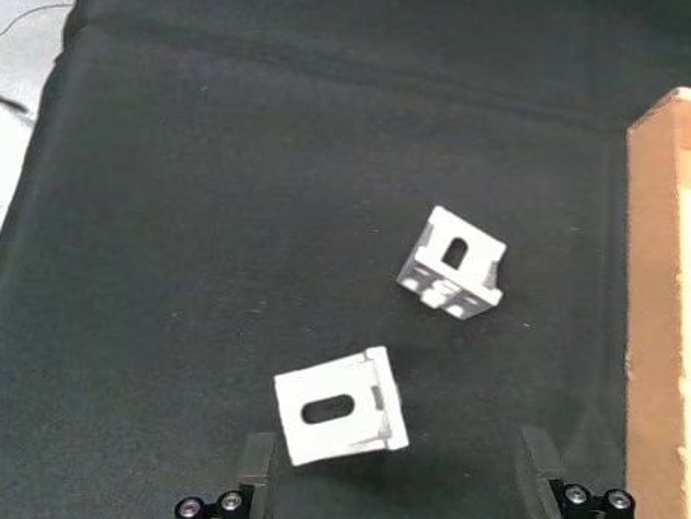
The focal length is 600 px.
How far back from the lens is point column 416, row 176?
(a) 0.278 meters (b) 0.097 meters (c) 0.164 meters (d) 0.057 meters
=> a
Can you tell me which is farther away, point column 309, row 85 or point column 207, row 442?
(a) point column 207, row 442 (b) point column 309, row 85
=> b
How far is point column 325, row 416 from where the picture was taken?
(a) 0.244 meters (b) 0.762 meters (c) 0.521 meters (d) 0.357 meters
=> a
